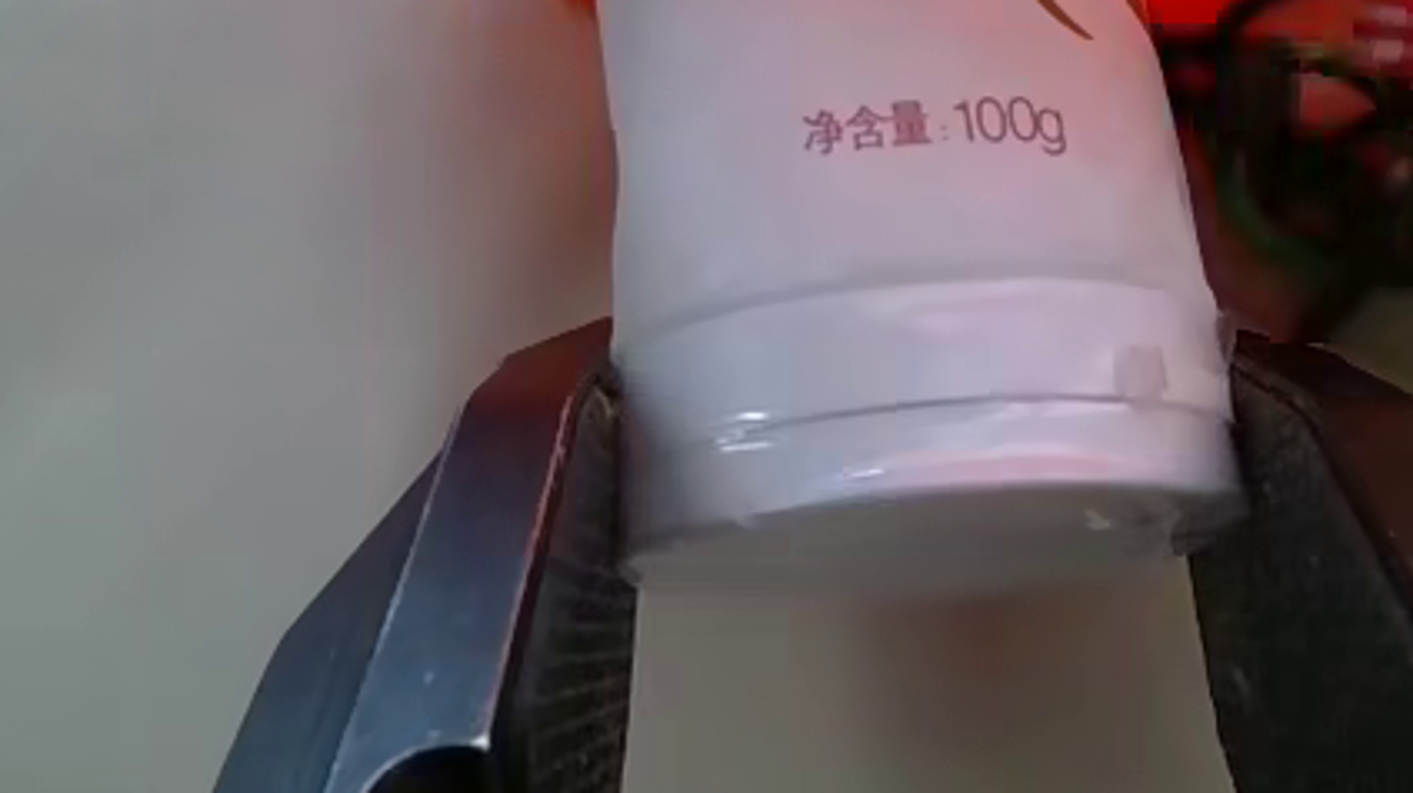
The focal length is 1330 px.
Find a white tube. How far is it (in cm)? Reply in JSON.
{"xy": [871, 91], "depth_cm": 8.3}
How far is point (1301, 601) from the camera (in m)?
0.074
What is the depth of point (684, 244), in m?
0.085
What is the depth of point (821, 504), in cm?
7.3
